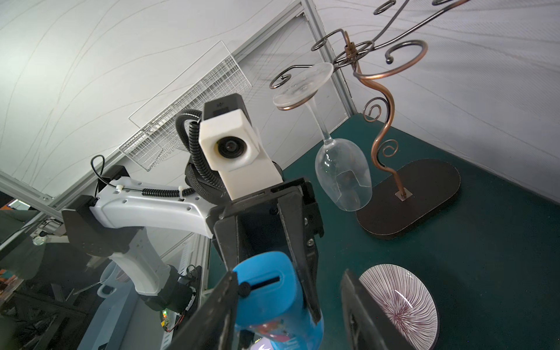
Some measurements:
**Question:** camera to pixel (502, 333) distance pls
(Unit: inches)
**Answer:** 10.0 in, roughly.

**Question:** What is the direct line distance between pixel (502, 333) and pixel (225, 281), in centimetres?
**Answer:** Around 37.8 cm.

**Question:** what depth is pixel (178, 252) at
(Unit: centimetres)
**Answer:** About 79.9 cm.

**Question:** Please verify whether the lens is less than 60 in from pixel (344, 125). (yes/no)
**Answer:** Yes.

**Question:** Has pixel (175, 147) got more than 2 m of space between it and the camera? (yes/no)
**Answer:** No.

